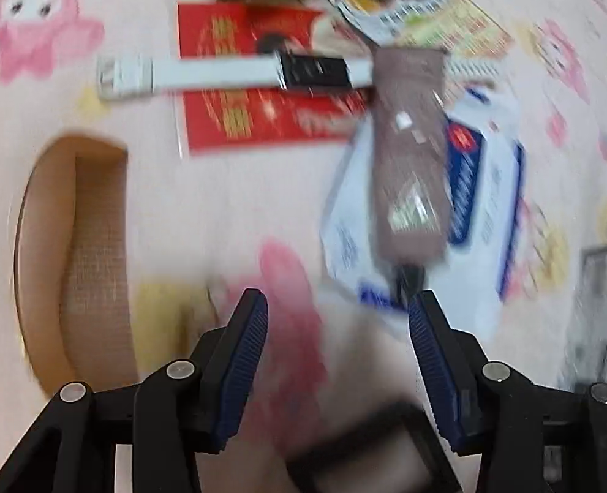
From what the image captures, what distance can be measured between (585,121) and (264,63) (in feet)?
0.894

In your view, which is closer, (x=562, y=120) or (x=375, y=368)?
(x=375, y=368)

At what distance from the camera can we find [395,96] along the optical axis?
6.82 inches

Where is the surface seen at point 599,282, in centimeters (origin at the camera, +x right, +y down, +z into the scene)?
(21.5, 3.4, 21.3)

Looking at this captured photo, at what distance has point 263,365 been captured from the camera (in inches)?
6.20

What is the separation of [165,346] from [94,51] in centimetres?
13.9

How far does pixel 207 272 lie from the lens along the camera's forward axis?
0.156m

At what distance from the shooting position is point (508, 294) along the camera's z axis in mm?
192

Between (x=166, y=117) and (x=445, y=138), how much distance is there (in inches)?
5.27

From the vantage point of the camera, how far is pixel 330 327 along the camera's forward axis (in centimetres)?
16.9

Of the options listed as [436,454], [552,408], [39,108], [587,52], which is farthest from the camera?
[587,52]

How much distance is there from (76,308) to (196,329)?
0.051 meters

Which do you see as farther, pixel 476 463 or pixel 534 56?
pixel 534 56

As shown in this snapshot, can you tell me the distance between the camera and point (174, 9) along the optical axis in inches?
6.34

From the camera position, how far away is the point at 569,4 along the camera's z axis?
0.916 ft

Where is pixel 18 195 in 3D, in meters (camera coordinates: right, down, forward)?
(-0.121, -0.017, 0.125)

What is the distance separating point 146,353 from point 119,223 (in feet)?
0.178

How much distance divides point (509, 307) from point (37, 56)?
283 millimetres

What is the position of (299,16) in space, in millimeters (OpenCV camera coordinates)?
(-5, -134, 191)

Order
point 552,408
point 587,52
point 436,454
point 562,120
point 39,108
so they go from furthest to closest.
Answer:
point 587,52 → point 562,120 → point 436,454 → point 39,108 → point 552,408

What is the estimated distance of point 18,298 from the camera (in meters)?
0.119

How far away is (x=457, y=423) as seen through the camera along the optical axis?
0.067 metres
